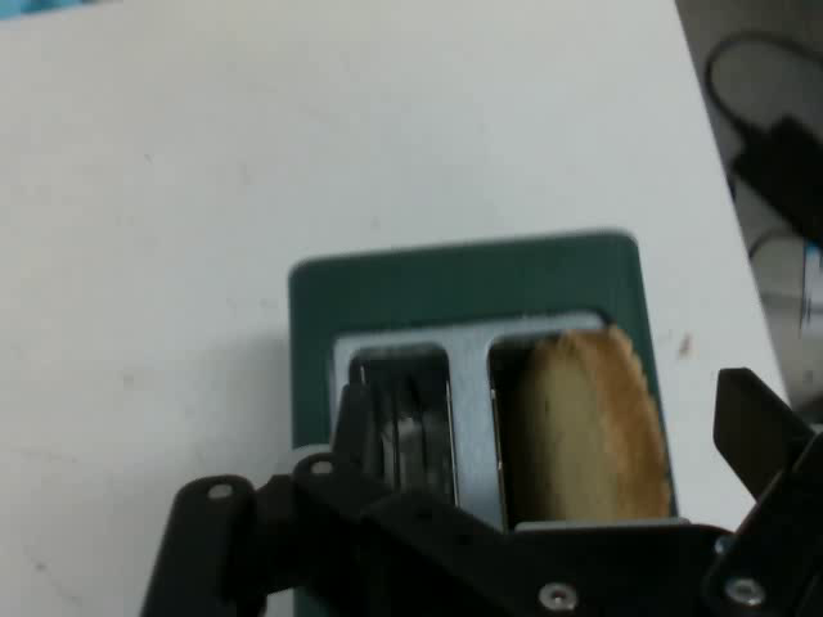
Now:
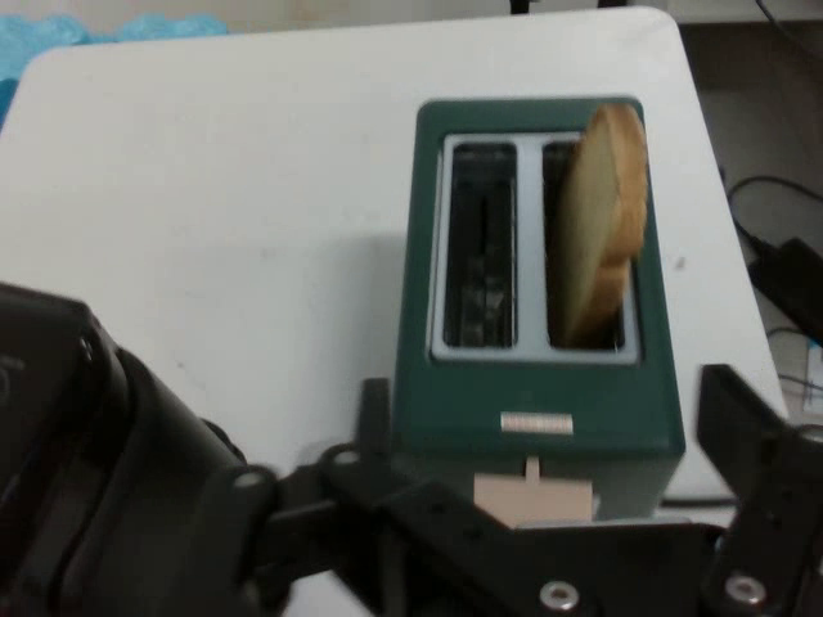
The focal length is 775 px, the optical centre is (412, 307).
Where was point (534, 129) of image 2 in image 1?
[473, 316]
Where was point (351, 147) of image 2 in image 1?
[229, 192]
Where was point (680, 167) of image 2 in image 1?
[674, 187]
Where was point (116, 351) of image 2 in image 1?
out of view
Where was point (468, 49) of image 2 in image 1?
[373, 15]
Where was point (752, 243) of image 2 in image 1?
[736, 125]
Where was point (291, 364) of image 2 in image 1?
hidden
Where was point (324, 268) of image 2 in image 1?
[213, 391]
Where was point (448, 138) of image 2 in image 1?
[340, 340]
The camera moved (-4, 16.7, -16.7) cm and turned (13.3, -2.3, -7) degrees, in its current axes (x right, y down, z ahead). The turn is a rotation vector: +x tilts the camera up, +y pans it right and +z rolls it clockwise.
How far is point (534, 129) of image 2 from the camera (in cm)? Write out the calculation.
In image 1: (473, 316)
Lens distortion: small
Without the rotation = (473, 316) rotated by (-13.3, 2.3, 7) degrees = (494, 509)
Disparity in y = 509 − 129 = 380 px
Pixels from centre = 509 − 307 = 202 px
Depth = (focal length × move down − pixels from centre × move ahead) / disparity = (775 × 16.7 − 202 × (-16.7)) / 380 = (12942.5 − (-3373.4)) / 380 = 16315.9 / 380 = 42.9 cm
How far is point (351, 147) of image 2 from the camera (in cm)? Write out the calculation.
In image 1: (229, 192)
Lens distortion: small
Without the rotation = (229, 192) rotated by (-13.3, 2.3, 7) degrees = (267, 353)
Disparity in y = 353 − 147 = 206 px
Pixels from centre = 353 − 307 = 46 px
Depth = (focal length × move down − pixels from centre × move ahead) / disparity = (775 × 16.7 − 46 × (-16.7)) / 206 = (12942.5 − (-768.2)) / 206 = 13710.7 / 206 = 66.6 cm
